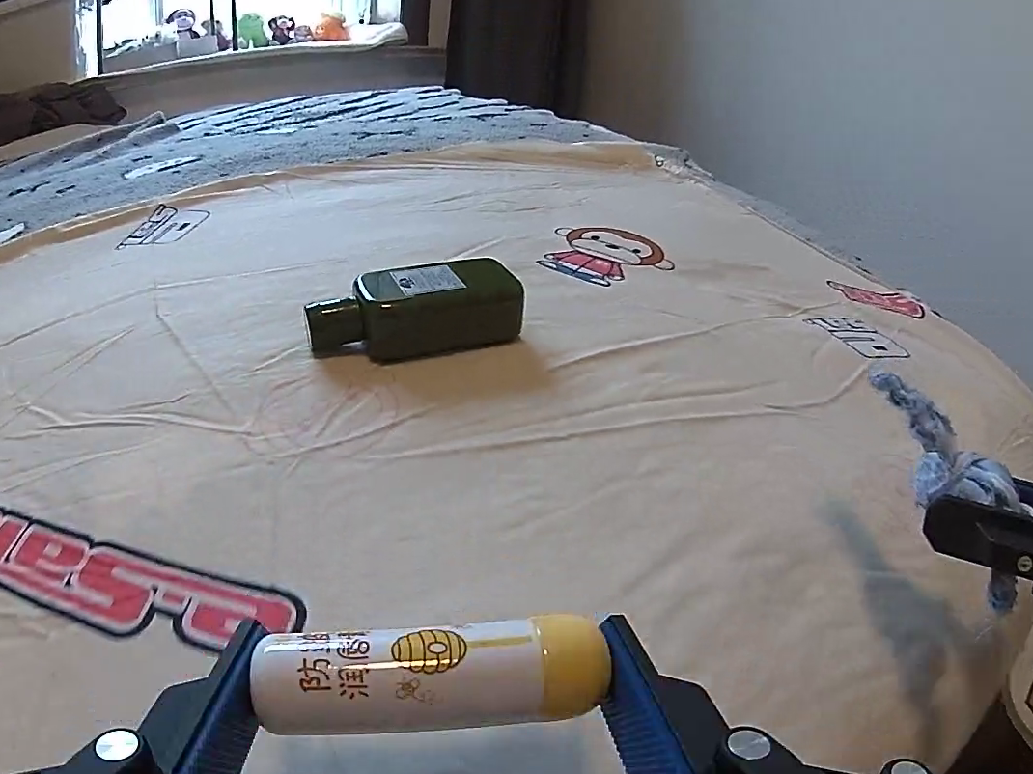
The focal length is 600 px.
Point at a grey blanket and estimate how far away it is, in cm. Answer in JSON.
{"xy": [68, 182], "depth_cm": 57.1}
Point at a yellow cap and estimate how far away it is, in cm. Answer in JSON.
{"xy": [576, 666], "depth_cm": 9.8}
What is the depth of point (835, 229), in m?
1.063
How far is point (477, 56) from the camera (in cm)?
136.2
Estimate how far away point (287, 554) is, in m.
0.190
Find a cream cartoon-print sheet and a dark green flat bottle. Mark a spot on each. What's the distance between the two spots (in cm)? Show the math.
Cream cartoon-print sheet: pixel (531, 455), depth ≈ 22.9 cm
Dark green flat bottle: pixel (420, 306), depth ≈ 26.7 cm
Offset across the image ≈ 8.3 cm
Depth offset = 26.7 - 22.9 = 3.8 cm
Total distance = sqrt(offset across the image^2 + depth offset^2) = sqrt(8.3^2 + 3.8^2) = 9.1 cm
